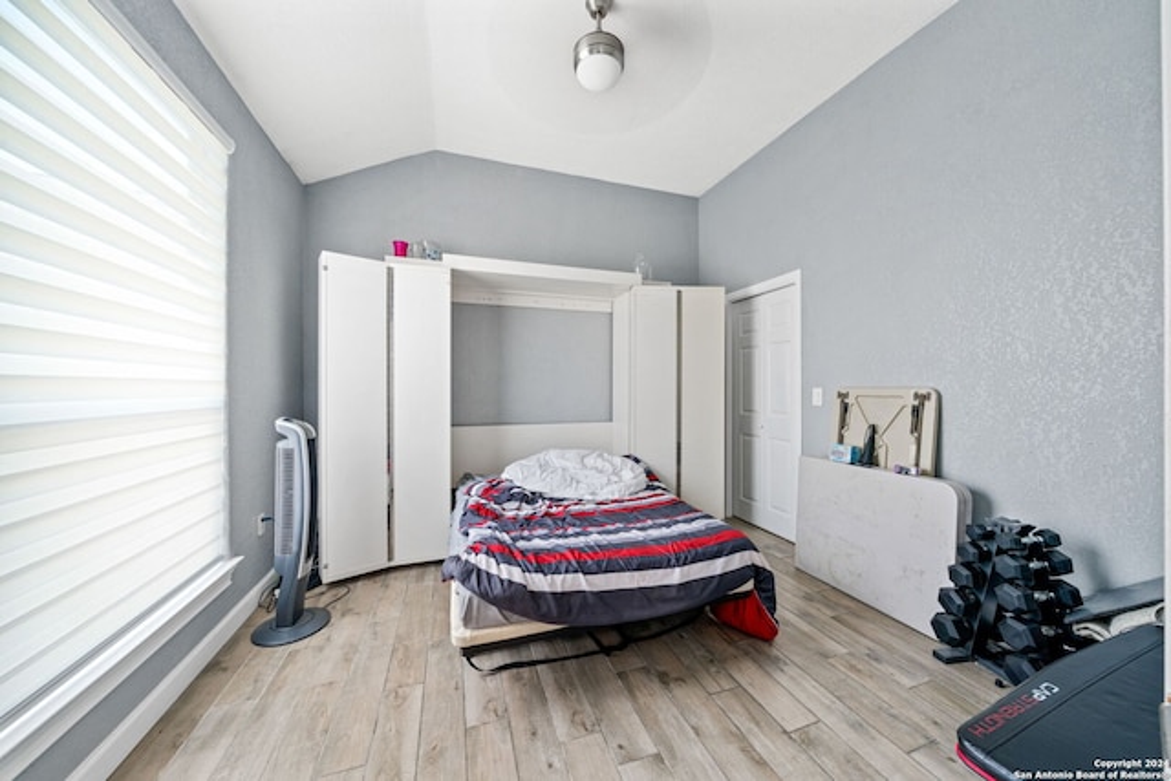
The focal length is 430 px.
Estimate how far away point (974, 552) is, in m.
1.81
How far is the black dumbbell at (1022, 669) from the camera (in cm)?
163.8
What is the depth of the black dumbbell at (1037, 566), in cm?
166.4
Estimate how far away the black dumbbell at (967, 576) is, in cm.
182.1
